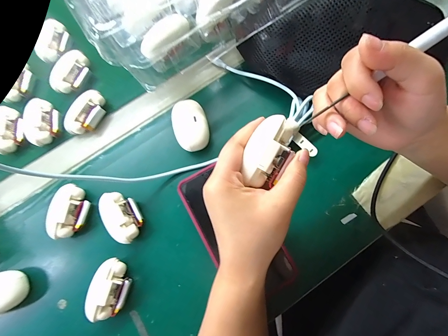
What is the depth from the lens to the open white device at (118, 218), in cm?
29.3
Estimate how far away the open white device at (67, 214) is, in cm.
29.4
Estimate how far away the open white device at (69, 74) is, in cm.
33.9
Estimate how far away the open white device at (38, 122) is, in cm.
32.6
